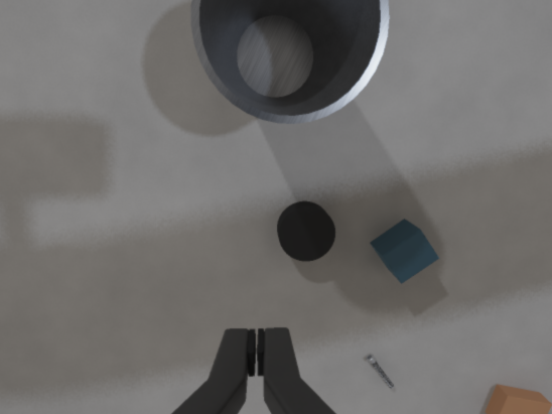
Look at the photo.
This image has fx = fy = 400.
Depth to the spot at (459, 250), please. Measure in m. 0.270
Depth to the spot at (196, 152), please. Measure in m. 0.245
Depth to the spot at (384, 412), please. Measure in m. 0.295
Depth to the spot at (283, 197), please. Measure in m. 0.255
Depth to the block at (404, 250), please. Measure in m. 0.239
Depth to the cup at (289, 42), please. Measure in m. 0.231
